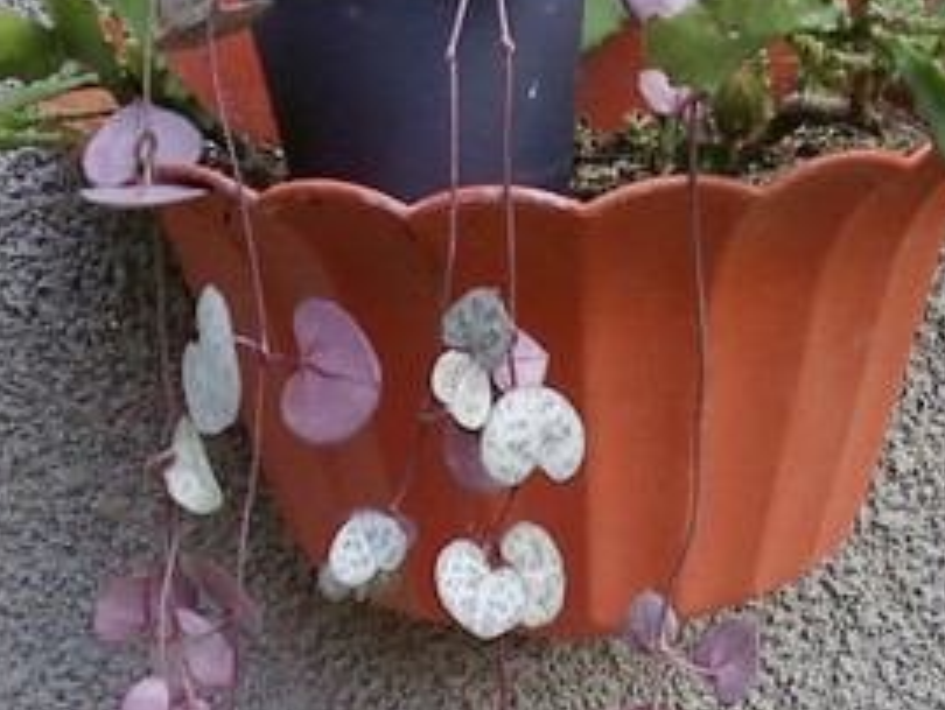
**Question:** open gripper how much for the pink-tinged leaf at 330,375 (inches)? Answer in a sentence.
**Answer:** From the image, the width of the pink-tinged leaf at 330,375 is estimated at 0.7 inches.

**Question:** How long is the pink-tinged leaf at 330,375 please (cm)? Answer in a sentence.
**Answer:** At full length, the pink-tinged leaf at 330,375 measures close to 2.9 centimetres.

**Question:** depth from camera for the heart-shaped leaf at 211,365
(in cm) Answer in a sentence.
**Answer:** The depth of the heart-shaped leaf at 211,365 is 47.2 centimetres.

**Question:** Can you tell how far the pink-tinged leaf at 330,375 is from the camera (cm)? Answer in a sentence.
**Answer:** The depth of the pink-tinged leaf at 330,375 is 48.2 centimetres.

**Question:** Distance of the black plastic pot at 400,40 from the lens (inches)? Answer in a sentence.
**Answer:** From the lens, the black plastic pot at 400,40 is about 20.0 inches away.

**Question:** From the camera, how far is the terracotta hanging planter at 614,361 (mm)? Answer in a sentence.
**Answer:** Seen from the camera, the terracotta hanging planter at 614,361 lies at a depth of 519 millimetres.

